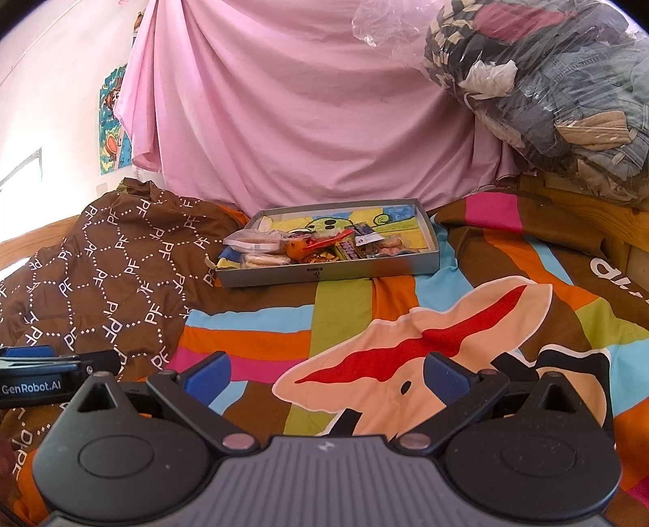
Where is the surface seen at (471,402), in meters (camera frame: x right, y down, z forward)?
(0.037, 0.031, 0.068)

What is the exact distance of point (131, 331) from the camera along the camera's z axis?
14.17 inches

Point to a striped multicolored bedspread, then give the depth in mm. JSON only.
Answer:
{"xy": [357, 320], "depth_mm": 378}

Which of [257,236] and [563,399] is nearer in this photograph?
[563,399]

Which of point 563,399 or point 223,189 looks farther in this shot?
point 223,189

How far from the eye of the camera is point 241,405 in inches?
11.11

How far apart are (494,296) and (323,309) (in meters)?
0.217

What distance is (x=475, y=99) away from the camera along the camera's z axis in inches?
16.36

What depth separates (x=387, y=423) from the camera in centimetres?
23.6

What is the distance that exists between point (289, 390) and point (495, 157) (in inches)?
23.99

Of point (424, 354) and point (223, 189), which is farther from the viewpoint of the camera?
point (223, 189)

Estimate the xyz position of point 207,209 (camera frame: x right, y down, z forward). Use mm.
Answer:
(-252, -151, 579)

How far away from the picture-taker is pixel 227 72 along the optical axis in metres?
0.583

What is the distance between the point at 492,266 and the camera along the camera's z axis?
342mm

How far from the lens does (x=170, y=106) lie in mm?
594

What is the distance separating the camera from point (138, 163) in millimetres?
668

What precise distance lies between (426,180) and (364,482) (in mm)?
641

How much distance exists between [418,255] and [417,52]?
0.400 m
